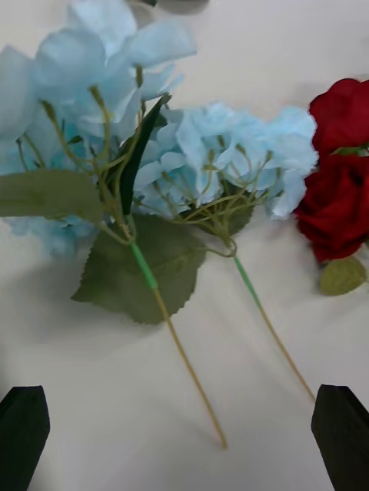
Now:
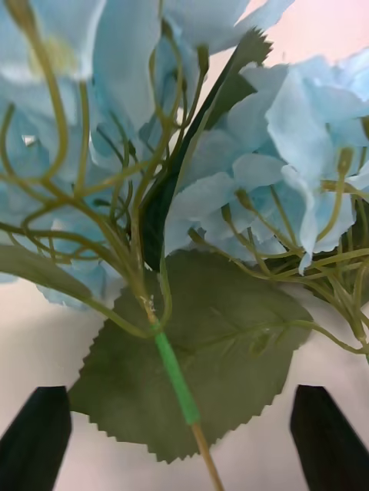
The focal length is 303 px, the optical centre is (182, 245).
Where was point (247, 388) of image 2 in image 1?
[174, 292]
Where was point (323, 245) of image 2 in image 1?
[206, 198]
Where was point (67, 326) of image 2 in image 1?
[51, 271]
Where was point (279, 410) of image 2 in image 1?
[194, 302]
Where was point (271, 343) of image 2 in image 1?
[185, 264]
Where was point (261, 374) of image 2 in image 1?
[181, 282]
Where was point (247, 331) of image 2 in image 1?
[171, 259]
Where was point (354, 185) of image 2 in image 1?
[216, 166]
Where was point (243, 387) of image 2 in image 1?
[172, 291]
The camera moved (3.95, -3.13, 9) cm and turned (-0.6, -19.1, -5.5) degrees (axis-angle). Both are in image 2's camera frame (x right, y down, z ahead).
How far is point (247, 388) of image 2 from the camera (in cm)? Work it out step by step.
Same point in image 1: (174, 292)
Lens distortion: small
Corrected for the turn = (174, 292) rotated by (0.6, 19.1, 5.5) degrees = (273, 295)
Disparity in y = 295 - 388 = -93 px
Pixels from centre = 295 - 245 = 50 px
Depth = (focal length * move down - pixels from centre * move ahead) / disparity = (303 * (-3.13) - 50 * 9) / (-93) = (-948.39 - 450) / (-93) = -1398.39 / (-93) = 15.0 cm
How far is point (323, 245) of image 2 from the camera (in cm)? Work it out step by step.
Same point in image 1: (206, 198)
Lens distortion: small
Corrected for the turn = (206, 198) rotated by (0.6, 19.1, 5.5) degrees = (320, 198)
Disparity in y = 198 - 245 = -47 px
Pixels from centre = 198 - 245 = -47 px
Depth = (focal length * move down - pixels from centre * move ahead) / disparity = (303 * (-3.13) - (-47) * 9) / (-47) = (-948.39 - (-423)) / (-47) = -525.39 / (-47) = 11.2 cm
